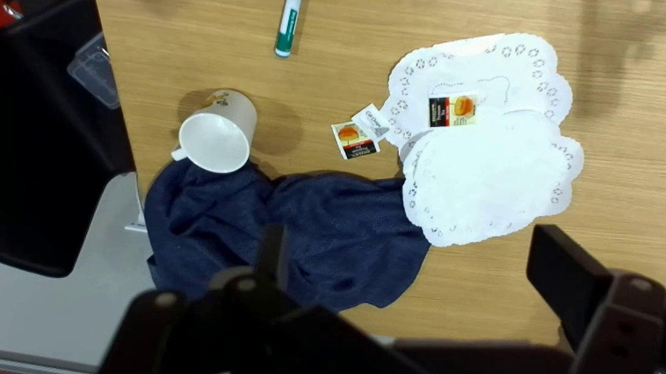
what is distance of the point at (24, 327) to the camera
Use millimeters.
About 932 millimeters
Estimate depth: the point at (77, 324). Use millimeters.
About 979 millimeters
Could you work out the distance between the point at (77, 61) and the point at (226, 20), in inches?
About 18.3 inches
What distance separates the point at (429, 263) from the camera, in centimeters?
About 83.3 centimeters
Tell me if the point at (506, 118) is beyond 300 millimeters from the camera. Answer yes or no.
Yes
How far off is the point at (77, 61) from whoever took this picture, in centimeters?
About 86.6 centimeters
